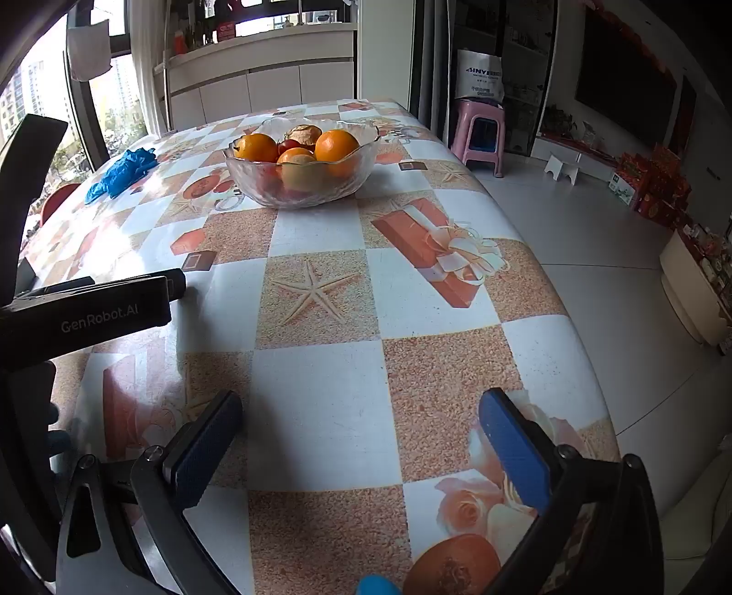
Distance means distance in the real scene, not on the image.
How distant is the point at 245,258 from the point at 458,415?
152 millimetres

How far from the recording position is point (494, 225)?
0.601 feet

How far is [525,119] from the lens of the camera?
1427mm

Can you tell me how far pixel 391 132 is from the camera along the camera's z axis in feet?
1.010

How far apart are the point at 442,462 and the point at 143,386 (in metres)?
0.149

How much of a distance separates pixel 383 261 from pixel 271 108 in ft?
5.186

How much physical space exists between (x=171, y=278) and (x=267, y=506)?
128 millimetres

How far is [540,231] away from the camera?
113.9 centimetres

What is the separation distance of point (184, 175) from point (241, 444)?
328mm

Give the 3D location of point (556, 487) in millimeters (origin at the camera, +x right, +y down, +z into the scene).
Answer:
(52, 46, 50)

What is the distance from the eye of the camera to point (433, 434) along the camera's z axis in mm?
104

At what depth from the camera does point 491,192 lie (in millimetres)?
1330

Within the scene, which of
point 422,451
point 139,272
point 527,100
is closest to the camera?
point 422,451

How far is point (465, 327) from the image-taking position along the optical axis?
0.134 metres

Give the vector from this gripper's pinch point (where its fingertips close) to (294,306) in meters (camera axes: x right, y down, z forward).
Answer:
(-0.035, -0.040, 0.016)

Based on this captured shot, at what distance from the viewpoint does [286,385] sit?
119 millimetres

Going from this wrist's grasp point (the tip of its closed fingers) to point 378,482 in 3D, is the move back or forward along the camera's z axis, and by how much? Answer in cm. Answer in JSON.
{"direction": "back", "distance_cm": 3.5}

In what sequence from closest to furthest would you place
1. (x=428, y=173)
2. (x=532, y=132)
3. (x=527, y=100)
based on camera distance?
(x=428, y=173)
(x=527, y=100)
(x=532, y=132)

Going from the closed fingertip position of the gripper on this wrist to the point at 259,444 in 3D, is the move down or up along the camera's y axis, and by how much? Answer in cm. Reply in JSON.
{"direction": "down", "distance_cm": 1.8}

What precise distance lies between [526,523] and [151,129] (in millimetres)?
2001

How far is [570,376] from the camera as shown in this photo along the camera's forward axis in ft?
0.365

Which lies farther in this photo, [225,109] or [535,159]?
[535,159]

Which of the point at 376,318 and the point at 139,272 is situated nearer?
the point at 376,318

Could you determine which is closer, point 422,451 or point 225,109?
point 422,451

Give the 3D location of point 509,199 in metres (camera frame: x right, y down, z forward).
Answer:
(0.837, -0.629, 1.307)

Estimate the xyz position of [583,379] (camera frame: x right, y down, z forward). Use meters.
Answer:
(0.118, 0.035, 0.110)

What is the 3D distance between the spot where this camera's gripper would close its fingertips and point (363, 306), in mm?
43
